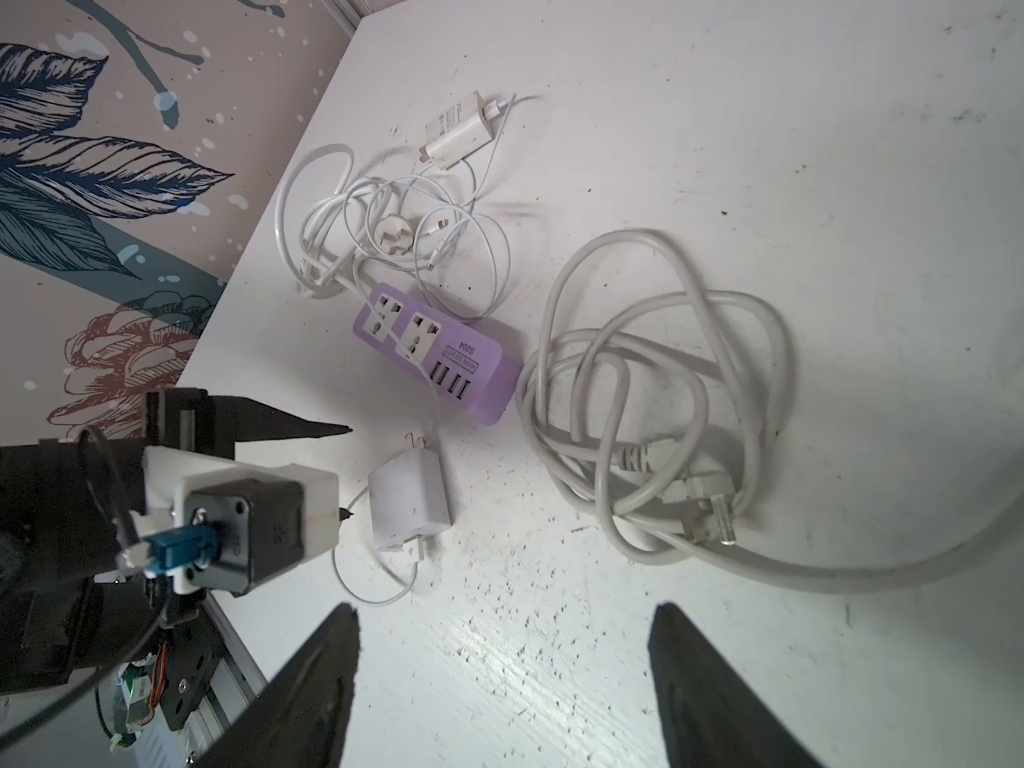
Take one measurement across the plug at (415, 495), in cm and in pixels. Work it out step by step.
Real size ~ 5.5 cm
Edge pixels: (368, 500), (447, 493)
Size in pixels = sqrt((447 - 368)**2 + (500 - 493)**2) = 79 px
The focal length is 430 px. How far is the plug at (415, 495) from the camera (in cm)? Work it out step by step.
Depth = focal length * real size / size in pixels = 430 * 5.5 / 79 = 29.9 cm
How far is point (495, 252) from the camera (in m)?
0.354
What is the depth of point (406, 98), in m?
0.514
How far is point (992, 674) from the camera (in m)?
0.154
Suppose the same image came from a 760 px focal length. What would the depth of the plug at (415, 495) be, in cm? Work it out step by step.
Depth = focal length * real size / size in pixels = 760 * 5.5 / 79 = 52.9 cm
